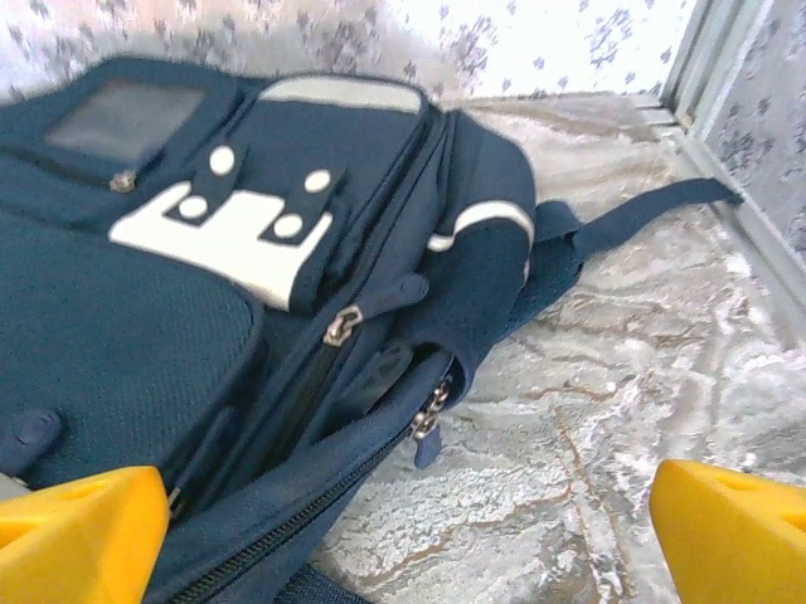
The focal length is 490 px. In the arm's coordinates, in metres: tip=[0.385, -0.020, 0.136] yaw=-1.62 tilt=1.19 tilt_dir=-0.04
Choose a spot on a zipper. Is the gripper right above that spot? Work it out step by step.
Zipper: at (236, 565)
Going straight down, the gripper lands: below the picture
Offset right in the picture: about -0.051 m
Offset up in the picture: about 0.002 m
Picture right, in the arm's axes = (cos(yaw), sin(yaw)) = (cos(-1.62), sin(-1.62)) = (-0.049, -0.999)
Picture up, in the arm's axes = (-sin(yaw), cos(yaw)) = (0.999, -0.049)
Move = offset right * picture right + offset up * picture up = -0.051 * (-0.049, -0.999) + 0.002 * (0.999, -0.049) = (0.004, 0.051) m
Target = tip + move = (0.385, -0.020) + (0.004, 0.051) = (0.389, 0.031) m
Distance to move = sqrt(0.004^2 + 0.051^2) = 0.051 m
Lined up (within 0.02 m)? 0.051 >= 0.02, so no
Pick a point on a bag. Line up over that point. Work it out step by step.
Bag: at (261, 273)
Going straight down, the gripper lands: below the picture
Offset right in the picture: about -0.066 m
Offset up in the picture: about 0.123 m
Picture right, in the arm's axes = (cos(yaw), sin(yaw)) = (cos(-1.62), sin(-1.62)) = (-0.049, -0.999)
Picture up, in the arm's axes = (-sin(yaw), cos(yaw)) = (0.999, -0.049)
Move = offset right * picture right + offset up * picture up = -0.066 * (-0.049, -0.999) + 0.123 * (0.999, -0.049) = (0.126, 0.060) m
Target = tip + move = (0.385, -0.020) + (0.126, 0.060) = (0.511, 0.040) m
Distance to move = sqrt(0.126^2 + 0.060^2) = 0.140 m
Lined up before moving (within 0.02 m)? 0.140 >= 0.02, so no
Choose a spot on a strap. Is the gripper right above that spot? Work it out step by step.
Strap: at (309, 585)
Going straight down, the gripper lands: below the picture
Offset right in the picture: about -0.042 m
Offset up in the picture: about 0.010 m
Picture right, in the arm's axes = (cos(yaw), sin(yaw)) = (cos(-1.62), sin(-1.62)) = (-0.049, -0.999)
Picture up, in the arm's axes = (-sin(yaw), cos(yaw)) = (0.999, -0.049)
Move = offset right * picture right + offset up * picture up = -0.042 * (-0.049, -0.999) + 0.010 * (0.999, -0.049) = (0.012, 0.041) m
Target = tip + move = (0.385, -0.020) + (0.012, 0.041) = (0.397, 0.021) m
Distance to move = sqrt(0.012^2 + 0.041^2) = 0.043 m
Lined up (within 0.02 m)? 0.043 >= 0.02, so no
